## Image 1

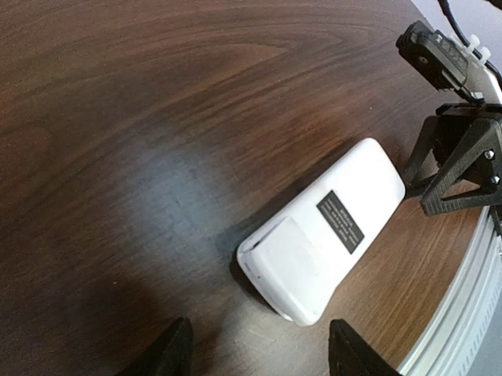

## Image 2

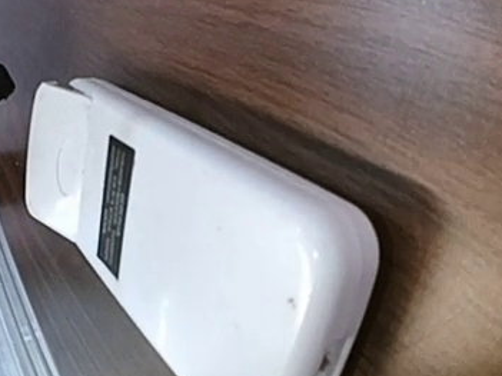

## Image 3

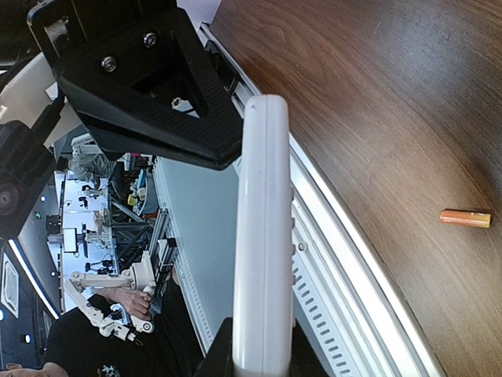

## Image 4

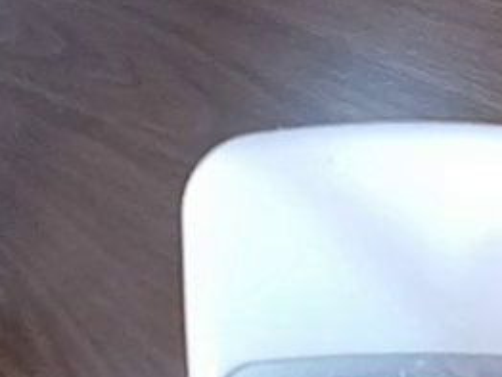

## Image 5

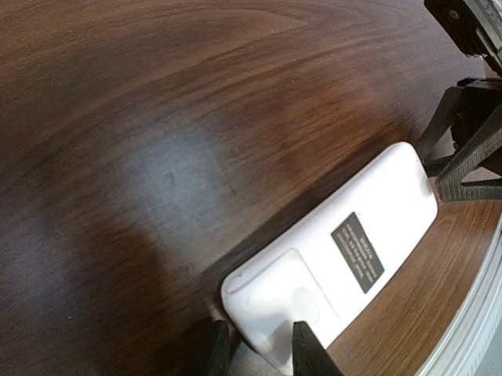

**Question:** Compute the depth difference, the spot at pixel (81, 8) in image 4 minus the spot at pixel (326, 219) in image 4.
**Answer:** The gap is 400 mm.

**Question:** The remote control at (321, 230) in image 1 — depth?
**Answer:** 141 mm from the camera.

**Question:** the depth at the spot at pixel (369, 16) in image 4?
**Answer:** That's 305 mm.

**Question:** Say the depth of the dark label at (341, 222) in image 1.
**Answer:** That's 147 mm.

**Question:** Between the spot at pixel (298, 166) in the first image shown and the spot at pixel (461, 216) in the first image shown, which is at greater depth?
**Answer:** The spot at pixel (461, 216) in the first image shown lies farther out.

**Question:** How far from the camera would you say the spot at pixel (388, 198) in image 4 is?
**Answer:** About 72 mm.

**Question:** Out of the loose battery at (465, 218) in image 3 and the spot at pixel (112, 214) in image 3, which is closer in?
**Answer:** Looks like the loose battery at (465, 218) in image 3.

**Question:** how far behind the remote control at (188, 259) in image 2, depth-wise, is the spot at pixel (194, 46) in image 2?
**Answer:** Just about 30 mm.

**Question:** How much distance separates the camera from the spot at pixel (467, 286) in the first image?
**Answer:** Its depth is about 226 mm.

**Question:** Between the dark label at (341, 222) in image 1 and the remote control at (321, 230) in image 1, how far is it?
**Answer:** Somewhere around 15 mm.

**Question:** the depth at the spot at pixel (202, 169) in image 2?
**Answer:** Roughly 94 mm from the viewpoint.

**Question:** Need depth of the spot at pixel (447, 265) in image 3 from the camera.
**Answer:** 174 mm.

